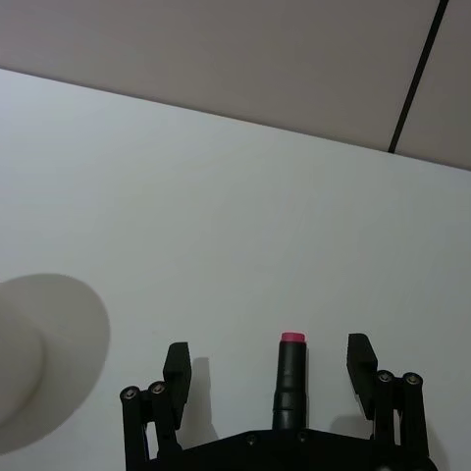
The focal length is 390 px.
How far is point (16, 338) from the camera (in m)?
0.185
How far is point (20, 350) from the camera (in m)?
0.190
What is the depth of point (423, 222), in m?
0.268
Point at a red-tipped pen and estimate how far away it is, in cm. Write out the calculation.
Pixel: (290, 386)
Edges: (276, 381), (307, 381)
Apparent size = 307 - 276 = 31 px
Actual size: about 1.6 cm
Depth = focal length * actual size / apparent size = 390 * 1.6 / 31 = 20.1 cm
